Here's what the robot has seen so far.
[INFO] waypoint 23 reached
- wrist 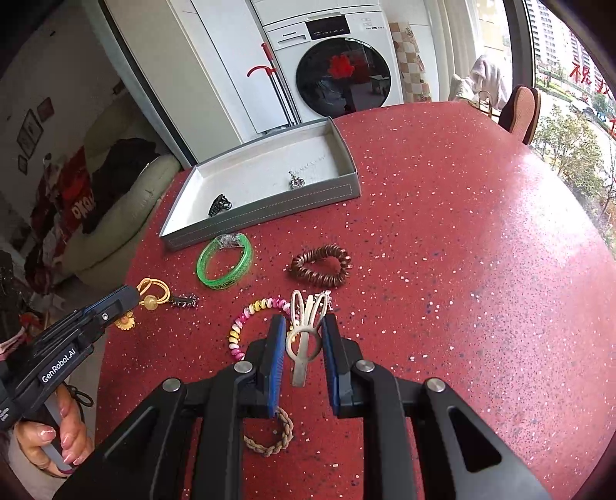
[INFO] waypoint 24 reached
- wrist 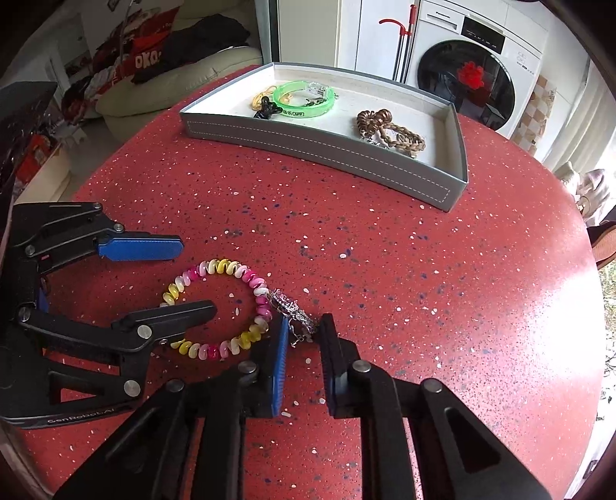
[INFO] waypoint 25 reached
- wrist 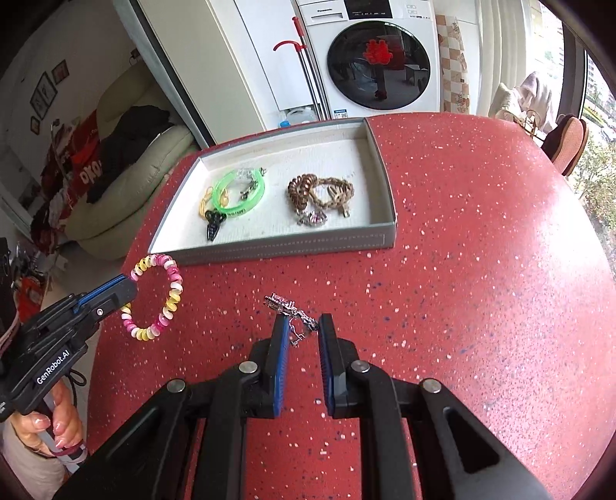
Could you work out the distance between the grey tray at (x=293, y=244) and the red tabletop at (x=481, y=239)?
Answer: 0.192m
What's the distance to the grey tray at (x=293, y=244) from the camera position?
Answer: 0.219m
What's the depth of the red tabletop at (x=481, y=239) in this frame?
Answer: 0.187m
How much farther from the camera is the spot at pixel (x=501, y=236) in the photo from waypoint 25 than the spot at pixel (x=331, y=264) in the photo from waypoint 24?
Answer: 0.033m
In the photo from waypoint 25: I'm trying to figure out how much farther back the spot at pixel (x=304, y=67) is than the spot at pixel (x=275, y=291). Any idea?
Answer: 0.477m
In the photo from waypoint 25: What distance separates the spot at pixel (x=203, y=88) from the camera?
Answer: 0.709m
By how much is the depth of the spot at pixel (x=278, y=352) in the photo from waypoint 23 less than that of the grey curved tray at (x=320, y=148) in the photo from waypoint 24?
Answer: 0.094m
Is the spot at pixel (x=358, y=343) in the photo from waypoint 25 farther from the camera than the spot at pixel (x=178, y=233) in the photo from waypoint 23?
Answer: no
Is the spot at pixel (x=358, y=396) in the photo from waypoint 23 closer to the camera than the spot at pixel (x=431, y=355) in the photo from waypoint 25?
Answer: yes
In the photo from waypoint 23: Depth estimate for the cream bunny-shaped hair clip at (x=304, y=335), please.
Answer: 0.119m
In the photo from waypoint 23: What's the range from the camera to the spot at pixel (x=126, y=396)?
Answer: 0.207m
